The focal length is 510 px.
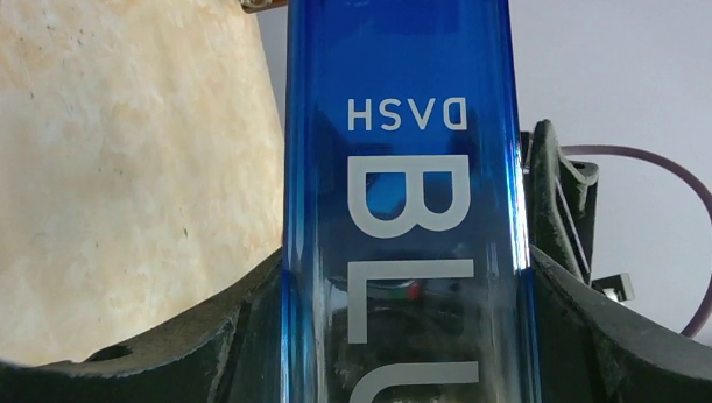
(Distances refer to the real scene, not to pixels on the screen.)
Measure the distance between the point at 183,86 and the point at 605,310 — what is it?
15.13 inches

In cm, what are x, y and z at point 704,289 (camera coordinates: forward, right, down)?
(69.0, 51.4, 13.0)

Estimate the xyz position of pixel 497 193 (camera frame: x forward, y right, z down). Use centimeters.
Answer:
(11.5, 3.3, -0.2)

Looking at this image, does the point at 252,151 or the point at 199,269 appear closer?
the point at 199,269

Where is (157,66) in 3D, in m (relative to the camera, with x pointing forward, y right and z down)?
(0.375, -0.141, -0.097)

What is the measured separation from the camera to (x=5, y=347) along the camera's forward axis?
0.22 meters

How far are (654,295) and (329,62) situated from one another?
2.478 feet

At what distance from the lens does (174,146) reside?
382mm

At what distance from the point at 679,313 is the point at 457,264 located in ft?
2.52

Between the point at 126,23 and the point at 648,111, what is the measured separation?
0.63m

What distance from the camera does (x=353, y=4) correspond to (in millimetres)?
128

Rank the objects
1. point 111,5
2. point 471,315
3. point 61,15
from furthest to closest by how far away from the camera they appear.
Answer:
point 111,5 → point 61,15 → point 471,315

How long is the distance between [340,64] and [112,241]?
8.93 inches

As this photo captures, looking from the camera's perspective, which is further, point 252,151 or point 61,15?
point 252,151

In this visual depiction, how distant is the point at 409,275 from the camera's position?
11.1 cm

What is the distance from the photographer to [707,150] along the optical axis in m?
0.64

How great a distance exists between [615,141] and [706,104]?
128mm

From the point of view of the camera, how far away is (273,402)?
112 millimetres

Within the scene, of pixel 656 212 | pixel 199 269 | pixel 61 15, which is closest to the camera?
pixel 61 15

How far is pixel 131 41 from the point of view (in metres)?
0.35

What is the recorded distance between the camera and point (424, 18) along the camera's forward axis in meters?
0.13

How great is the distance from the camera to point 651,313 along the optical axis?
2.337 ft

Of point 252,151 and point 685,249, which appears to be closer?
point 252,151
